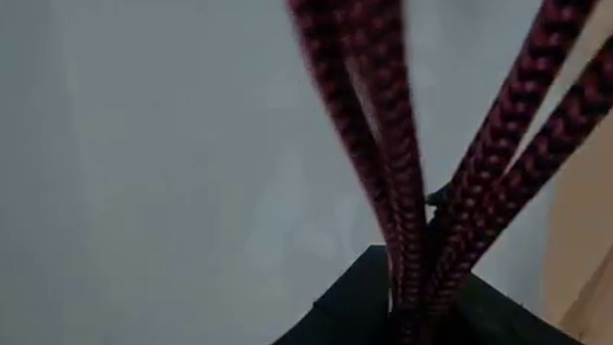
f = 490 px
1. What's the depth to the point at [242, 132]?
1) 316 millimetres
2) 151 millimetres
2) 151 millimetres
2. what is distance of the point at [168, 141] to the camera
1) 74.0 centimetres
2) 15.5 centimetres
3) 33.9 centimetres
2) 15.5 centimetres
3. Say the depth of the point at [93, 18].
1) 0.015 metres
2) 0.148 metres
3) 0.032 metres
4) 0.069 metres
2) 0.148 metres
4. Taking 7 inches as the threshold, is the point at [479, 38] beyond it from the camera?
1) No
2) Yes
1) No
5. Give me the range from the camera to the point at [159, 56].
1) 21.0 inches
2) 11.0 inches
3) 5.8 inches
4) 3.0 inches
3) 5.8 inches
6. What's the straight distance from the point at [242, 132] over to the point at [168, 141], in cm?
2.3 centimetres.
